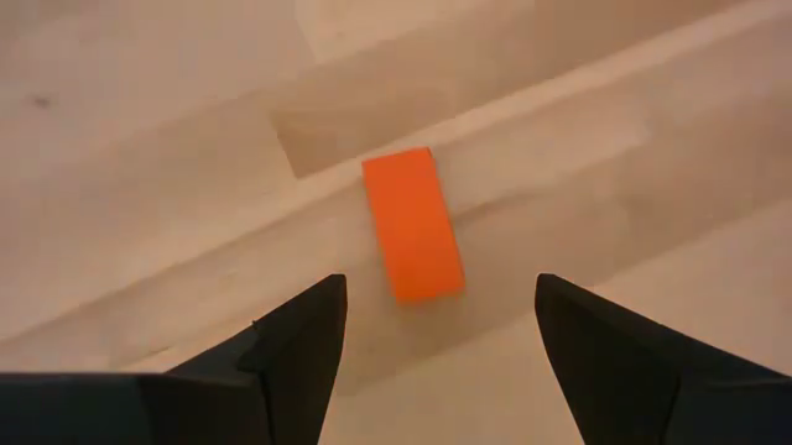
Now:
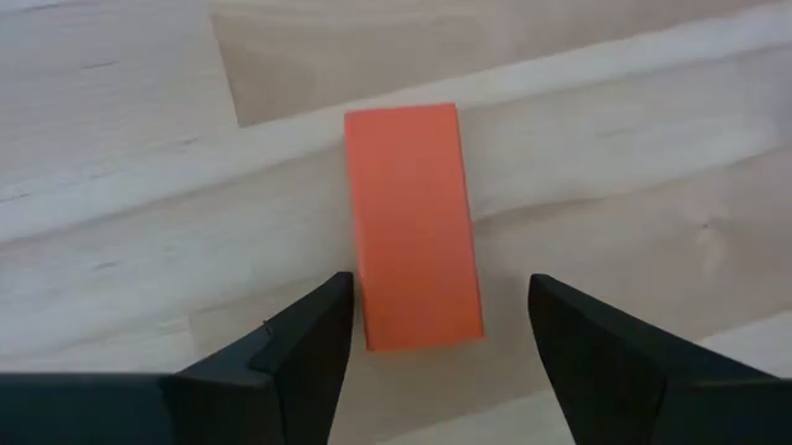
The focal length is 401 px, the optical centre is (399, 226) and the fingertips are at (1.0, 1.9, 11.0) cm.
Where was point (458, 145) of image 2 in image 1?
[434, 173]
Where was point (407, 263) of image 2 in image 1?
[412, 250]
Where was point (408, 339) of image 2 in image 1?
[419, 296]
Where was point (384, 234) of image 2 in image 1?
[395, 234]
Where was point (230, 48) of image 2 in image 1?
[285, 132]
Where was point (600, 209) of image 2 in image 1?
[539, 198]
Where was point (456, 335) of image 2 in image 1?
[447, 290]
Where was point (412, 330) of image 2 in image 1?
[420, 290]
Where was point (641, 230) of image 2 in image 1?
[568, 208]
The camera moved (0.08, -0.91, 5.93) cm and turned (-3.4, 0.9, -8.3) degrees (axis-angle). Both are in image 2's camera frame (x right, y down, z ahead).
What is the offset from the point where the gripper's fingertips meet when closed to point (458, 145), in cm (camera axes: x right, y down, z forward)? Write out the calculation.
Match in image 1: (434, 173)
Lens distortion: small
Corrected for the turn = (434, 173) rotated by (3.4, -0.9, 8.3) degrees = (437, 154)
Parallax in x = 437 - 458 = -21 px
Pixels from centre = 437 - 399 = 38 px
Depth = (focal length × move right - pixels from centre × move ahead) / parallax = (401 × 0.08 - 38 × 5.93) / (-21) = (32.08 - 225.34) / (-21) = -193.26 / (-21) = 9.2 cm
Right of the camera = (x - centre x) × depth / focal length = (458 - 399) × 9.2 / 401 = 1.4 cm
Down from the camera = (y - centre y) × depth / focal length = (145 - 226) × 9.2 / 401 = -1.9 cm
Offset = (right, down, depth) - fingertips = (1.4, -1.9, 9.2) - (1.0, 1.9, 11.0) = (0.4, -3.8, -1.8) cm
Would the fingertips close on that exact spot? no
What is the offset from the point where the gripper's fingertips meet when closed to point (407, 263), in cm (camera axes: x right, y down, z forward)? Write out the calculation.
Match in image 1: (412, 250)
Lens distortion: small
Corrected for the turn = (412, 250) rotated by (3.4, -0.9, 8.3) degrees = (404, 227)
Parallax in y = 227 - 263 = -36 px
Pixels from centre = 227 - 226 = 1 px
Depth = (focal length × move down - pixels from centre × move ahead) / parallax = (401 × (-0.91) - 1 × 5.93) / (-36) = (-364.91 - 5.93) / (-36) = -370.84 / (-36) = 10.3 cm
Right of the camera = (x - centre x) × depth / focal length = (407 - 399) × 10.3 / 401 = 0.2 cm
Down from the camera = (y - centre y) × depth / focal length = (263 - 226) × 10.3 / 401 = 1.0 cm
Offset = (right, down, depth) - fingertips = (0.2, 1.0, 10.3) - (1.0, 1.9, 11.0) = (-0.8, -0.9, -0.7) cm
Would the fingertips close on that exact spot? maybe
